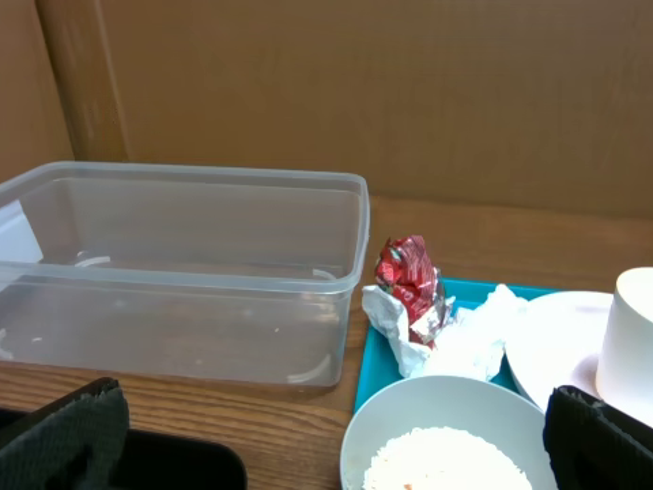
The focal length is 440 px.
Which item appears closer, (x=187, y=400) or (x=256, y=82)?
(x=187, y=400)

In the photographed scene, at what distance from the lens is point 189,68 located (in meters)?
0.61

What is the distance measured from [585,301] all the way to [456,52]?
0.32 metres

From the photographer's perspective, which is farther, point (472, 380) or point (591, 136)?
point (591, 136)

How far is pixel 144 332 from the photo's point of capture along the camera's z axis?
297mm

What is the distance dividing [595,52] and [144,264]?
54.4 centimetres

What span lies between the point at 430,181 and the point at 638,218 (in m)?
0.27

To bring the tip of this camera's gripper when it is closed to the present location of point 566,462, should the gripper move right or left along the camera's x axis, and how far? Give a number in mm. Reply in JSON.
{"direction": "right", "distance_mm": 47}

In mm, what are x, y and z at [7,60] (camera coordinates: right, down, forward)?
(-427, -247, 598)

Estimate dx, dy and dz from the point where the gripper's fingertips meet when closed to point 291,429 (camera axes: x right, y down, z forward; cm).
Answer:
(-2.4, 8.6, 19.2)

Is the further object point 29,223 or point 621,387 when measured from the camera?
point 29,223

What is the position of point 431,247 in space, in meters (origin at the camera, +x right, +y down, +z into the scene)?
(0.119, 0.002, 0.495)

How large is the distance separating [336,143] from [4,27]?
0.46m

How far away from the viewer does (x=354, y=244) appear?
1.175ft

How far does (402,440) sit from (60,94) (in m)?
0.70

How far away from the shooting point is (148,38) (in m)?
0.60

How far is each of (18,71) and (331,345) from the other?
61.9 cm

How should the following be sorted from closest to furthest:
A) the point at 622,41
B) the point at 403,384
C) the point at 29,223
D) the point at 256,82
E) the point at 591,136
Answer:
the point at 403,384 < the point at 29,223 < the point at 622,41 < the point at 591,136 < the point at 256,82

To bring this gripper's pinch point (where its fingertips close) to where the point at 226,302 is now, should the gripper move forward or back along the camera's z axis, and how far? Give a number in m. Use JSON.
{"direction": "forward", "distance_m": 0.175}

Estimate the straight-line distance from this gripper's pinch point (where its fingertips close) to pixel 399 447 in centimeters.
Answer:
18.5

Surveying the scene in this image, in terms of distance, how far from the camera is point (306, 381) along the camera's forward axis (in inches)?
12.11

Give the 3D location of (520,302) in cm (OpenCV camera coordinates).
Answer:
(14.0, 4.2, 31.5)

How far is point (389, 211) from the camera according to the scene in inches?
22.60

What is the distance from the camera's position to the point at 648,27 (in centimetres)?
46.6

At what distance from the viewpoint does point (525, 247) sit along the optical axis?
1.627ft

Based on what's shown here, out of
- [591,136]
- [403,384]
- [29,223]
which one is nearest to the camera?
[403,384]

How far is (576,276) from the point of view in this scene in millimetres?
443
